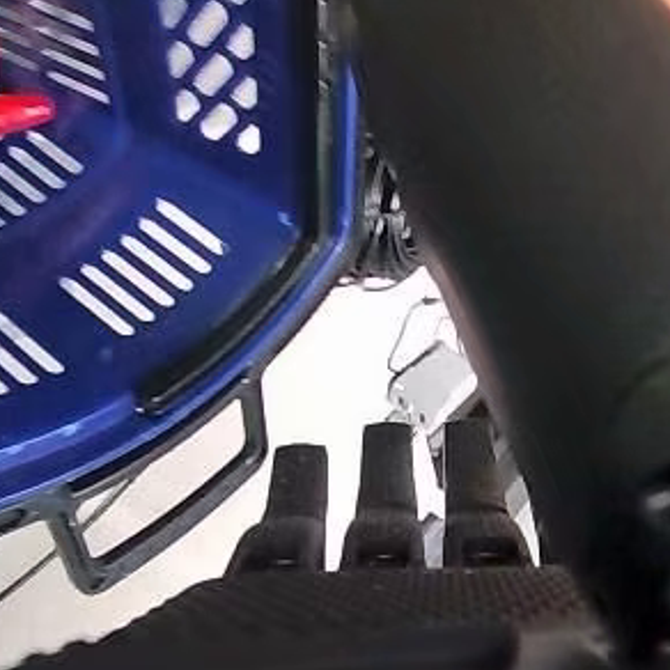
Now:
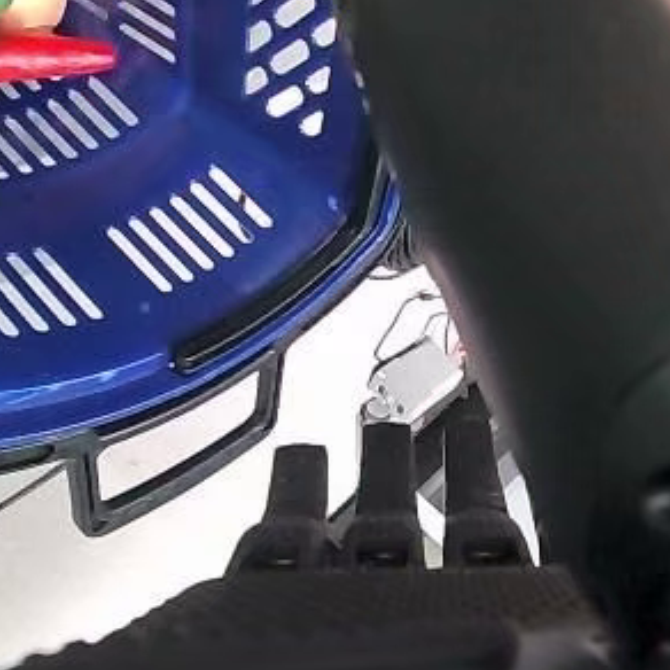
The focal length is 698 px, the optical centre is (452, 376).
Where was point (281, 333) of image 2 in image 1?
[251, 359]
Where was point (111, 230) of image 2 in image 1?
[65, 281]
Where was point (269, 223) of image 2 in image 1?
[225, 249]
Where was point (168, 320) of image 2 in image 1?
[132, 363]
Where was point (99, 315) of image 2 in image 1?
[60, 369]
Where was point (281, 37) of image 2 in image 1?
[202, 57]
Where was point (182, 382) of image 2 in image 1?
[153, 424]
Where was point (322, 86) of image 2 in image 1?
[251, 99]
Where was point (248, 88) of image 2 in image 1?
[182, 115]
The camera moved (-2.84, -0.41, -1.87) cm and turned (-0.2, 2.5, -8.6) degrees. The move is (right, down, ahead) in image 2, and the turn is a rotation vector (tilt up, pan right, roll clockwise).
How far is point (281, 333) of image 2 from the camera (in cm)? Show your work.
In image 1: (251, 359)
Lens distortion: small
Corrected for the turn = (251, 359) rotated by (0.2, -2.5, 8.6) degrees = (223, 324)
Disparity in x = 223 - 281 = -58 px
Pixels from centre = 223 - 452 = -229 px
Depth = (focal length · move right - pixels from centre · move ahead) / disparity = (698 · (-2.84) - (-229) · (-1.87)) / (-58) = (-1982.32 - 428.23) / (-58) = -2410.55 / (-58) = 41.6 cm
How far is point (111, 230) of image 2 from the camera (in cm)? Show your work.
In image 1: (65, 281)
Lens distortion: small
Corrected for the turn = (65, 281) rotated by (0.2, -2.5, 8.6) degrees = (43, 215)
Disparity in x = 43 - 111 = -68 px
Pixels from centre = 43 - 452 = -409 px
Depth = (focal length · move right - pixels from centre · move ahead) / disparity = (698 · (-2.84) - (-409) · (-1.87)) / (-68) = (-1982.32 - 764.83) / (-68) = -2747.15 / (-68) = 40.4 cm
